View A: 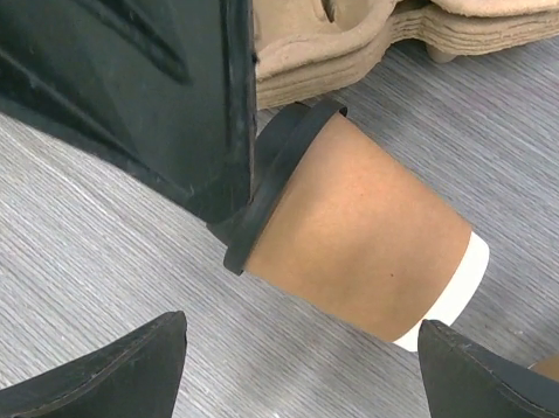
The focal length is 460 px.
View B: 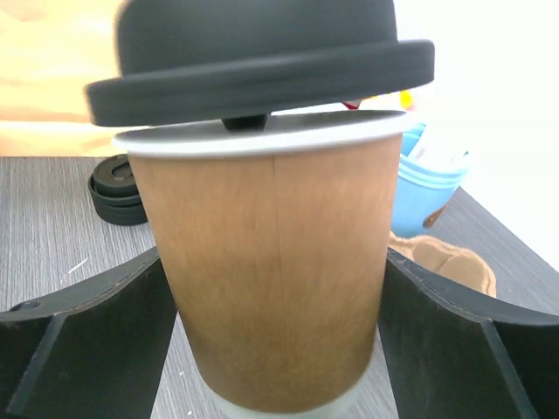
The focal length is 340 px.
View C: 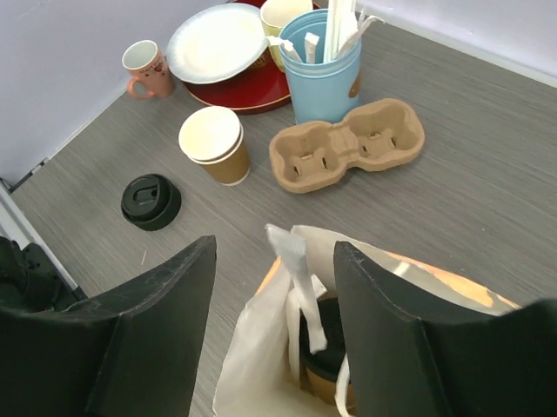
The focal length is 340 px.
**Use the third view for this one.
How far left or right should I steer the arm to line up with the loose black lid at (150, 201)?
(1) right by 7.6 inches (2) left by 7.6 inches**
2

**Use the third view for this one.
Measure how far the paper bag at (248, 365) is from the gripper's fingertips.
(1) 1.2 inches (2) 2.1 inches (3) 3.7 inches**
3

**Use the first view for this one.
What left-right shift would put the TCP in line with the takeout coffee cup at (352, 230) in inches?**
right by 0.8 inches

